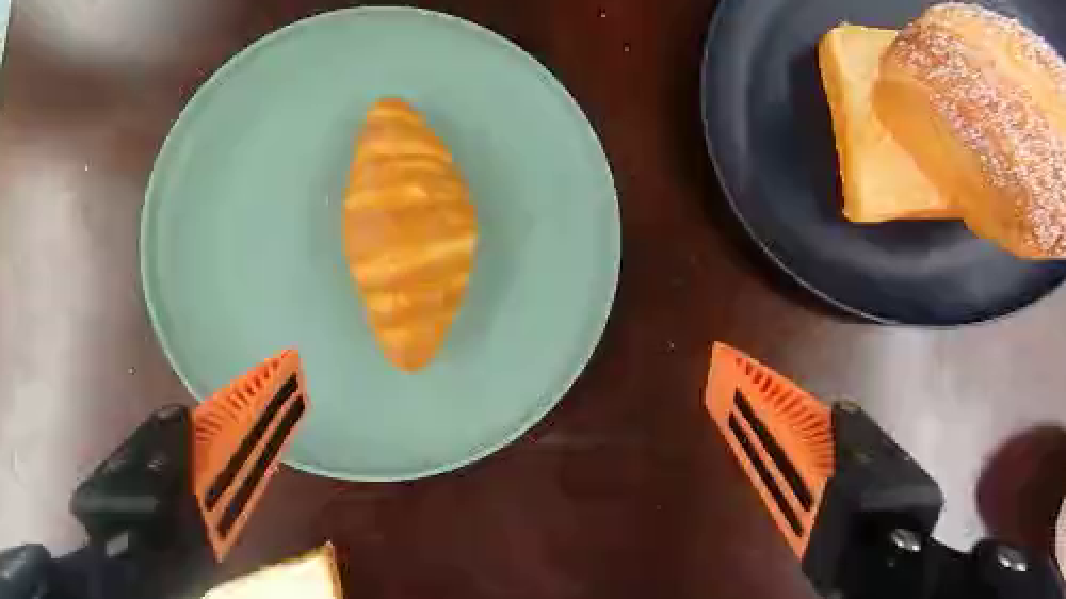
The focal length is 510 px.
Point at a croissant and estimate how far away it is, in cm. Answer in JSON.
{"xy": [408, 205], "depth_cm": 24.2}
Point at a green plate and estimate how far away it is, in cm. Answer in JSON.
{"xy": [241, 250], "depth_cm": 27.6}
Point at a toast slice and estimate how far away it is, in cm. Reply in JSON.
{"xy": [885, 186], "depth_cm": 27.1}
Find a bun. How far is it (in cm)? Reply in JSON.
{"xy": [990, 111], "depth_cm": 22.0}
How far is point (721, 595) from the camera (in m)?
0.28
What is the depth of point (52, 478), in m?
0.28
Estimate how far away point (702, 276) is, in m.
0.29
